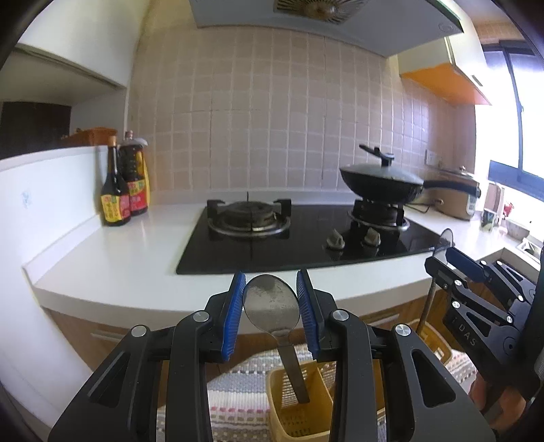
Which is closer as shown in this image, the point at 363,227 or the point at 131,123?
the point at 363,227

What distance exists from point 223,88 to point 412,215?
905mm

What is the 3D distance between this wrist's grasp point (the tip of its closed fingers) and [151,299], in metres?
0.23

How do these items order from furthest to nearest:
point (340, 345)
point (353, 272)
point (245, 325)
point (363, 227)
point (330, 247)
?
point (363, 227) > point (330, 247) > point (353, 272) > point (245, 325) > point (340, 345)

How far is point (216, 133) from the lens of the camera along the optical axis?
70.7 centimetres

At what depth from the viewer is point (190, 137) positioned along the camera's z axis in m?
0.69

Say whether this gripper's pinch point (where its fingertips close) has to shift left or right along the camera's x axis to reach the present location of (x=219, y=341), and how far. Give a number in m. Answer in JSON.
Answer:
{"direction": "left", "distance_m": 0.019}

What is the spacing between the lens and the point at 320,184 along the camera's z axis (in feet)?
2.77

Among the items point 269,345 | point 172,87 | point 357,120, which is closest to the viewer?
point 269,345

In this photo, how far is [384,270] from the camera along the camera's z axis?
1.149 ft

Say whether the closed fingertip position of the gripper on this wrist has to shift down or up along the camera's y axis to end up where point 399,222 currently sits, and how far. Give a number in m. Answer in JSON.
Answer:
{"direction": "up", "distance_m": 0.044}

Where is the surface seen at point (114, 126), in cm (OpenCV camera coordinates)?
(-62.1, -39.0, 57.8)

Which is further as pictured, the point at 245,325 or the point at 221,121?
the point at 221,121

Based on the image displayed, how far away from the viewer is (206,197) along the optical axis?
771 millimetres

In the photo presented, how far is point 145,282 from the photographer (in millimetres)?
289

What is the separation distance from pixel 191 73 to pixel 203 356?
87.4 cm

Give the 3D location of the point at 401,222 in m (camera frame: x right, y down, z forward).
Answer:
(0.385, -0.010, 0.539)

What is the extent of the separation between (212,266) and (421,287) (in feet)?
1.32

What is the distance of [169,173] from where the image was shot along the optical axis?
0.72 metres

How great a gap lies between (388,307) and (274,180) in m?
0.62

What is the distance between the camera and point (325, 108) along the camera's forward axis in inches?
28.93

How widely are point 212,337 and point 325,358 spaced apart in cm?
4.3

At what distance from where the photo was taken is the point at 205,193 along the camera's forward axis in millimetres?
771

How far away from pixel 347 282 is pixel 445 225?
2.124ft

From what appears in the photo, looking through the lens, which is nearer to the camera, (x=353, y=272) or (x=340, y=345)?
(x=340, y=345)

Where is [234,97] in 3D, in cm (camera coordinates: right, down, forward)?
(-14.1, -48.1, 66.8)

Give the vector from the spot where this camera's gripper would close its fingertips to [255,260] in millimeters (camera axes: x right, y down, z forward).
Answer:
(-30, 29, 243)
